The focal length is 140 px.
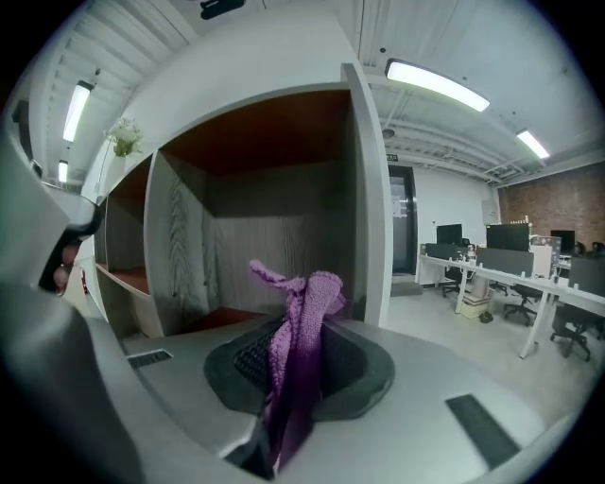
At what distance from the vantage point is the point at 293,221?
23.1 cm

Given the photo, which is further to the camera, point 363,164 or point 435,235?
point 435,235

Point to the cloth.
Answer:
(297, 350)

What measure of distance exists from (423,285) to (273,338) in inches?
136.48

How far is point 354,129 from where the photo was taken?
92 millimetres

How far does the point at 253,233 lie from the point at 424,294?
3.197 m

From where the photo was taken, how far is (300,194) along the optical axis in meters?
0.226

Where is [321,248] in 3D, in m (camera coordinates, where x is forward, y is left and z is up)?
(0.226, -0.030, -0.010)

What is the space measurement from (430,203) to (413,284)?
5.683ft

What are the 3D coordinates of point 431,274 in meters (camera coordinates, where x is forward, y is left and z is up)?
(2.317, -2.642, -0.670)

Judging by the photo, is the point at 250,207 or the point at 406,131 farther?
the point at 406,131

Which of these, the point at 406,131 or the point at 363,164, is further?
the point at 406,131

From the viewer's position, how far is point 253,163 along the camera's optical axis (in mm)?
213

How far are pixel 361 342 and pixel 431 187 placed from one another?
3.777 m

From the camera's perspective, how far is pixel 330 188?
0.217m

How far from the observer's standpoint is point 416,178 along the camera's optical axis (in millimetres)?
2416

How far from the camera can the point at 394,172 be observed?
2.549m

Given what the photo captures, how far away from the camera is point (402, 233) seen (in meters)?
2.610
